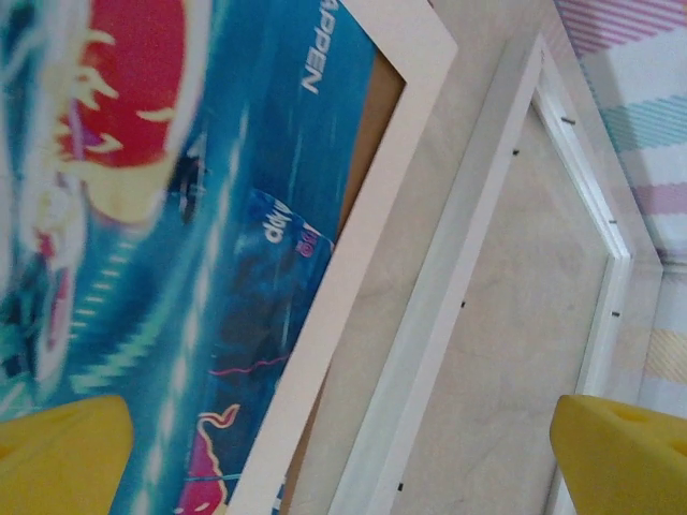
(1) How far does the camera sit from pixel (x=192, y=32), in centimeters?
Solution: About 16.3 centimeters
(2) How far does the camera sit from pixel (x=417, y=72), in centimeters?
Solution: About 25.2 centimeters
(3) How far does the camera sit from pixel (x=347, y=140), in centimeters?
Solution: About 21.8 centimeters
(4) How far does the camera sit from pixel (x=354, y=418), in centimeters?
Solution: About 24.1 centimeters
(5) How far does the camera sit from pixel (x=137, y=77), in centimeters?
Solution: About 15.1 centimeters
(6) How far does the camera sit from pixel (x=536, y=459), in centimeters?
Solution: About 42.1 centimeters
